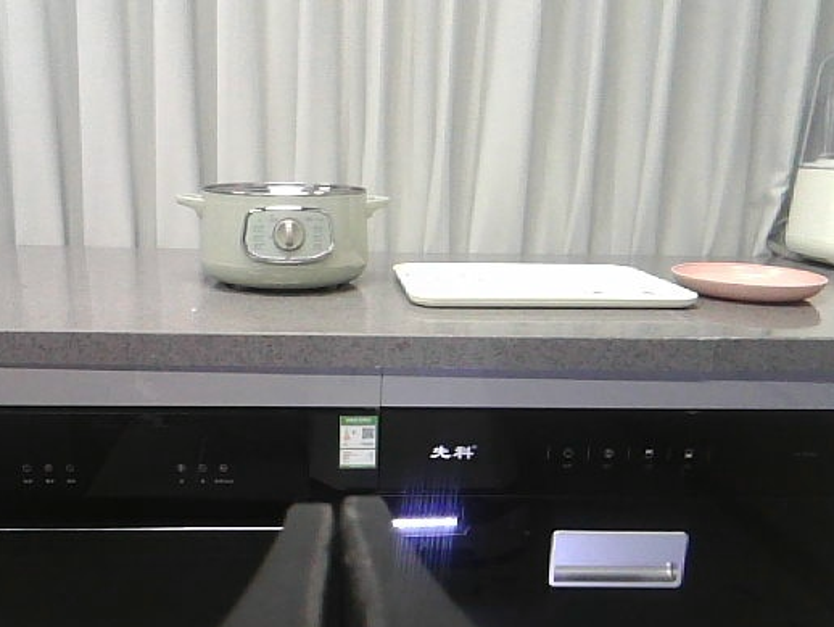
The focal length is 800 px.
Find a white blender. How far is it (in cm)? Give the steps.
Pixel: (826, 208)
Edges: (825, 58), (825, 261)
Apparent size = 261 - 58 = 203 px
Physical size ≈ 35.9 cm
Depth = focal length * physical size / apparent size = 800 * 35.9 / 203 = 141.5 cm
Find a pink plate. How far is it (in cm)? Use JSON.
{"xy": [723, 281], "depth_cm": 107.0}
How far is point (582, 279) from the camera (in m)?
1.185
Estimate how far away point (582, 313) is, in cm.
99.0
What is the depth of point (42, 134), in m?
1.447
